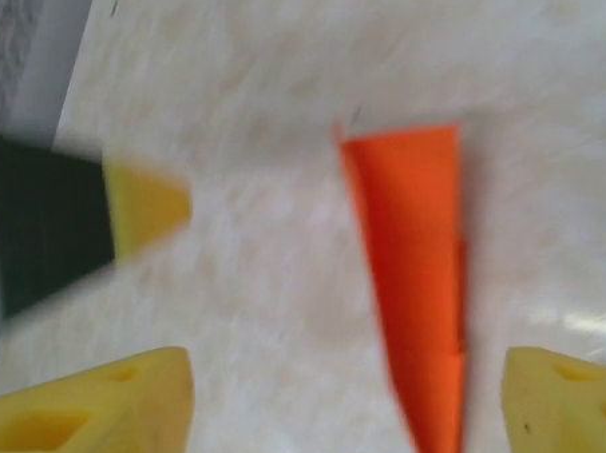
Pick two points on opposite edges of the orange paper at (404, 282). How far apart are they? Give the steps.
True size ≈ 14.8 cm
Opposite edges: (397, 131), (413, 443)
Size in the image = √((413 − 397)² + (443 − 131)²) = 312 px
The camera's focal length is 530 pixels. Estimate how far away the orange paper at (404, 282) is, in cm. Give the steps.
Distance = focal length × true size ÷ size in the image = 530 × 14.8 ÷ 312 = 25.1 cm
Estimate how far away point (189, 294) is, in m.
0.38
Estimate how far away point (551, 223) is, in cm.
23.1
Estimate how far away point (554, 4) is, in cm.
25.8
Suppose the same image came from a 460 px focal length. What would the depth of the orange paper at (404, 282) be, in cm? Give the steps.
Distance = focal length × true size ÷ size in the image = 460 × 14.8 ÷ 312 = 21.8 cm
